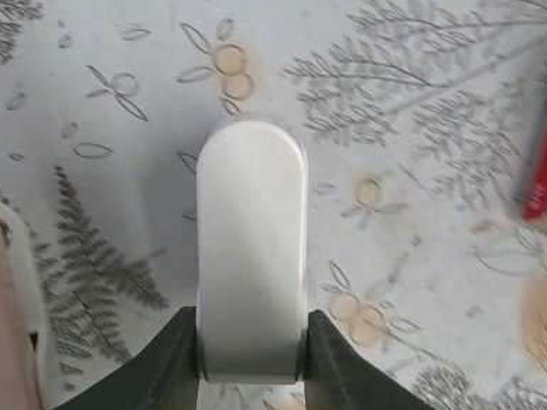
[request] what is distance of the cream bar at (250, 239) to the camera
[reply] Approximately 11.2 cm
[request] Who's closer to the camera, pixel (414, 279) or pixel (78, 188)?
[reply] Pixel (78, 188)
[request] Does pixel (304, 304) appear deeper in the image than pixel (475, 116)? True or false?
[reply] False
